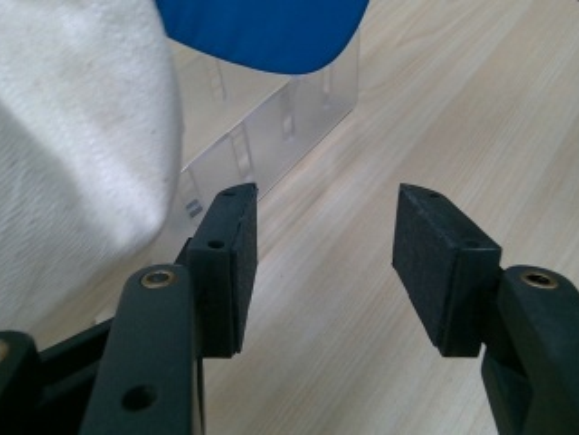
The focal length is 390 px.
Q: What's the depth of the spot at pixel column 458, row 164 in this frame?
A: 26.5 centimetres.
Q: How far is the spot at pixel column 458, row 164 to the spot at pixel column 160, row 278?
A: 24.0 centimetres.
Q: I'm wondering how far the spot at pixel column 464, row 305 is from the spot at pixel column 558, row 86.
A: 30.2 centimetres.
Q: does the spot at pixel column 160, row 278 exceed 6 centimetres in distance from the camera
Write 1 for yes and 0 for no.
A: 1
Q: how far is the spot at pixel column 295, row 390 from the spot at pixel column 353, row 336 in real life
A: 4.1 centimetres.
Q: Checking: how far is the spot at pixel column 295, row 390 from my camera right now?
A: 19.8 centimetres.
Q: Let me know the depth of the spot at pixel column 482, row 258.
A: 7.6 centimetres.
